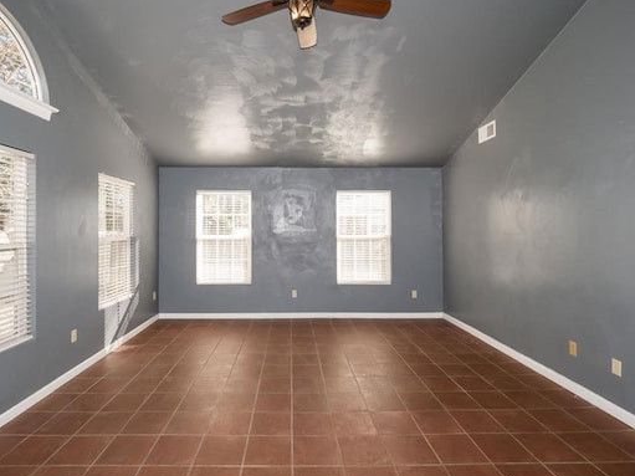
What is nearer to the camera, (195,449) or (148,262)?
(195,449)

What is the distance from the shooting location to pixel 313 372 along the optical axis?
3.28m

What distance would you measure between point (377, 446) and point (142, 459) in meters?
1.41

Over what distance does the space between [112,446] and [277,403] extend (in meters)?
1.13

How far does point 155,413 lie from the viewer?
8.09ft

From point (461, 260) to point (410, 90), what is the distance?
8.05 feet

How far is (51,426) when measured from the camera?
7.33 ft

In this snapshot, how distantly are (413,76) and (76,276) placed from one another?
12.3 ft

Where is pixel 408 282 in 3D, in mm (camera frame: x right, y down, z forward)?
(1401, 703, 5478)

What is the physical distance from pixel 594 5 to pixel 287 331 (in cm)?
435

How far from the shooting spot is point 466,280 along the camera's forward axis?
4.78 meters

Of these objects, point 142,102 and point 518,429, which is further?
point 142,102

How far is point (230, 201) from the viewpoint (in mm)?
5390

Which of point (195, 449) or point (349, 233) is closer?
point (195, 449)

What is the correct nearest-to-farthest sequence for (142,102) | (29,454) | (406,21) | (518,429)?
(29,454)
(518,429)
(406,21)
(142,102)

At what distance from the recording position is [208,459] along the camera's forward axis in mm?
1963

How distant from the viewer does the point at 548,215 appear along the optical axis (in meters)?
3.25

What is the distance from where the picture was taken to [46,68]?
8.77 feet

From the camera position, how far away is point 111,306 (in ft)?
12.2

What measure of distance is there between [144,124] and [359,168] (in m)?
3.10

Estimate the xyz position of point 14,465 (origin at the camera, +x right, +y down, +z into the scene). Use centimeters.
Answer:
(-173, 129, 184)

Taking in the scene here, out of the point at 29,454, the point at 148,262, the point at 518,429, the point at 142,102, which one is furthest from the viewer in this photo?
the point at 148,262

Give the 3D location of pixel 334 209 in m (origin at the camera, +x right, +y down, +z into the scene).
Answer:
(0.26, -0.45, 5.45)
